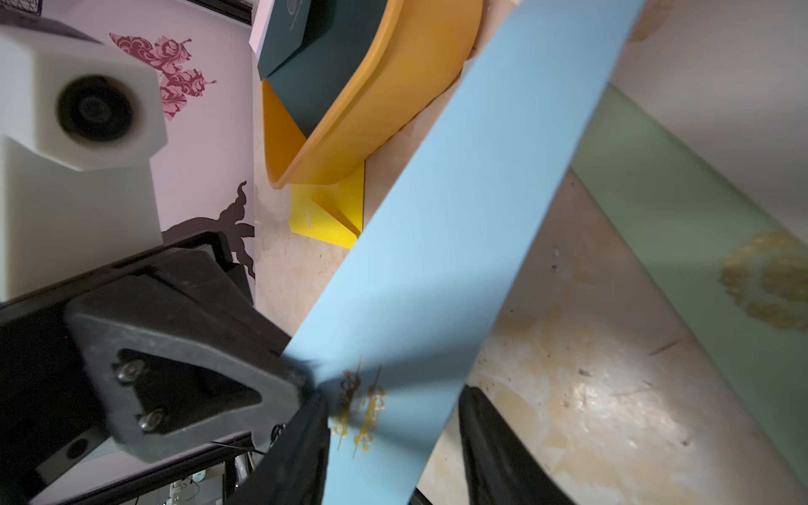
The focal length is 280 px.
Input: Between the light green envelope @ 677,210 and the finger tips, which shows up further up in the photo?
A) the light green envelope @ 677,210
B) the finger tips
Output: A
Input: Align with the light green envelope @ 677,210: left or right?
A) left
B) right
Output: B
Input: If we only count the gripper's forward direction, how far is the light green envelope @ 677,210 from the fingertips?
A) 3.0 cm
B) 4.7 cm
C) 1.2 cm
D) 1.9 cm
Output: A
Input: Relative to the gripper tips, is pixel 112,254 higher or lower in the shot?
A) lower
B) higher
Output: B
